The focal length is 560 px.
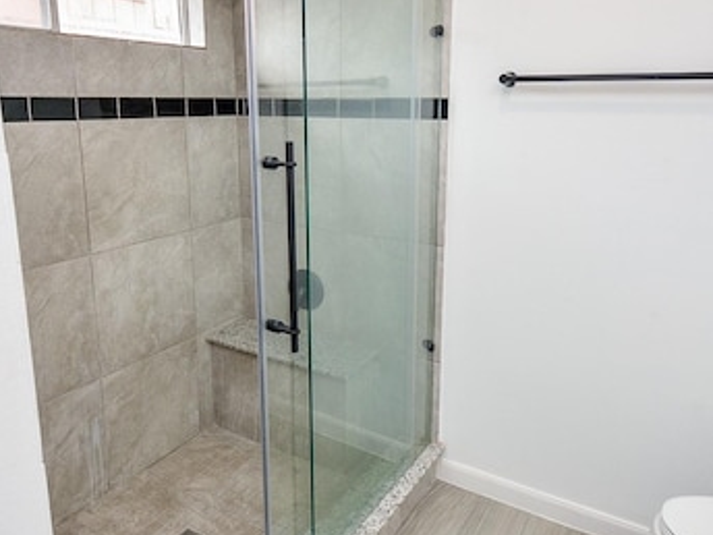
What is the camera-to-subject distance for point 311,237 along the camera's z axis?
1.50m

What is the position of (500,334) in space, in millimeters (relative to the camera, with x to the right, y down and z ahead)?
(516, 235, 2053)

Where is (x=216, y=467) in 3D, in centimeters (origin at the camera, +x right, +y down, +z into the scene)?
(-58, 82, 238)

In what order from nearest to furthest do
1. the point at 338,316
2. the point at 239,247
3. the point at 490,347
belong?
the point at 338,316 < the point at 490,347 < the point at 239,247

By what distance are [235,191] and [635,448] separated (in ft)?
6.18

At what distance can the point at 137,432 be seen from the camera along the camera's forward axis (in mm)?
2296

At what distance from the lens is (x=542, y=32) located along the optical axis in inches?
67.7

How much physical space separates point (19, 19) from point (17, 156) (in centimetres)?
46

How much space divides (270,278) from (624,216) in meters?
1.11

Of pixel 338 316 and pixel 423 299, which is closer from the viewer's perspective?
pixel 338 316

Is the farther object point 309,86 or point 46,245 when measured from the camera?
point 46,245

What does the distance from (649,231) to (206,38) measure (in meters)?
1.86

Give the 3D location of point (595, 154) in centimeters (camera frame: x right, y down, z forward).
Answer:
(74, -36, 174)

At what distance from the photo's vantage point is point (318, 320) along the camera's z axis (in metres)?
1.59

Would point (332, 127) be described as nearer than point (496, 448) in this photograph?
Yes

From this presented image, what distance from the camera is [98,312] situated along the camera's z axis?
206 centimetres

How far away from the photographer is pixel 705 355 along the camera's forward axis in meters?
1.73

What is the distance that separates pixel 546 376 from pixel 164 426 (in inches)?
61.0

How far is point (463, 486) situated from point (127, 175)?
5.76ft

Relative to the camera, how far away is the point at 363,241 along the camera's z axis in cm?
177

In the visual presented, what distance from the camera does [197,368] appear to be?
253 cm

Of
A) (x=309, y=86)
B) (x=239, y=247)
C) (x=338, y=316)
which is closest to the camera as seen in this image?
(x=309, y=86)

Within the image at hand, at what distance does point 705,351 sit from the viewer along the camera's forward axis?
1726mm
